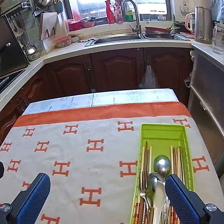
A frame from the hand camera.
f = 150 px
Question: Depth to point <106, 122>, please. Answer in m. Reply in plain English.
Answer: Point <106, 122> appears at a camera distance of 0.514 metres.

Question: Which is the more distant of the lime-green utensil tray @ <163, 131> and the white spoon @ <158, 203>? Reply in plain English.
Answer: Between the lime-green utensil tray @ <163, 131> and the white spoon @ <158, 203>, the object deeper in the scene is the lime-green utensil tray.

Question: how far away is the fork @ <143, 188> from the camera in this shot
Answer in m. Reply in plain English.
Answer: The range from the camera to the fork @ <143, 188> is 0.308 metres.

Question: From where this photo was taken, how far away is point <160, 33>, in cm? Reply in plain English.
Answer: Looking through the camera, point <160, 33> is about 106.7 centimetres away.

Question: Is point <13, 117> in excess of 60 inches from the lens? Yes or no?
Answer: No

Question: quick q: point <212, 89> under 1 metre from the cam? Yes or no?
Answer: Yes

